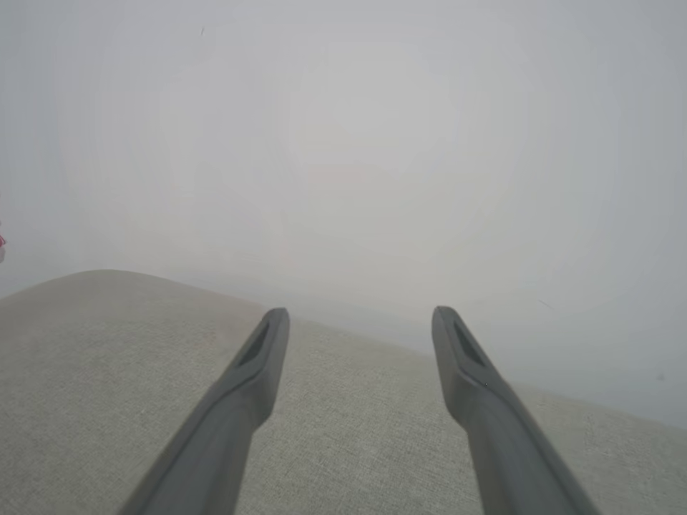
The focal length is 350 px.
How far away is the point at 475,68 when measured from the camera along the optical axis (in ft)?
1.27

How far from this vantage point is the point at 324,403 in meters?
0.31

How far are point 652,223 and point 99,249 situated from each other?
91.8cm

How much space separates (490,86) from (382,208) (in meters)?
0.19

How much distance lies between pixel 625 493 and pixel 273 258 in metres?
0.50

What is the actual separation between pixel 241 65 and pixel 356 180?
0.23m

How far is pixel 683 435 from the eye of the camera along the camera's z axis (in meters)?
0.30

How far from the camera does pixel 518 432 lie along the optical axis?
0.07 m

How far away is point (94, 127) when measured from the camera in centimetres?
65.5

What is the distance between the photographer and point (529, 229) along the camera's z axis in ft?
1.37

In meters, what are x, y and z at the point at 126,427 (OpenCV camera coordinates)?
(-0.174, 0.137, 0.285)

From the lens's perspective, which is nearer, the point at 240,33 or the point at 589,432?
the point at 589,432

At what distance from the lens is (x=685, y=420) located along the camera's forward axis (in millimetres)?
411

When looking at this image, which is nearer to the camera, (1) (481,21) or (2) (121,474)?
(2) (121,474)

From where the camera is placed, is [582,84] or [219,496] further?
[582,84]

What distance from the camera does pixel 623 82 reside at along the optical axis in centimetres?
33.6

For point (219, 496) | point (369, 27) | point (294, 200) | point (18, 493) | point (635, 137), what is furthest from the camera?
point (294, 200)

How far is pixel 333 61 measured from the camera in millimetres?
446

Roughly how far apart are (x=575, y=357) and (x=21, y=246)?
1.13 meters

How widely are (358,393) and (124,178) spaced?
610 millimetres

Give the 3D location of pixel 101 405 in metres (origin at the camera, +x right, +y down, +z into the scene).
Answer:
(-0.208, 0.128, 0.306)

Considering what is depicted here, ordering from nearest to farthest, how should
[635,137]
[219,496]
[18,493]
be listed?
[219,496] < [18,493] < [635,137]

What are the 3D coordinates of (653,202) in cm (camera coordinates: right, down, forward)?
(32.7, -5.8, 35.8)
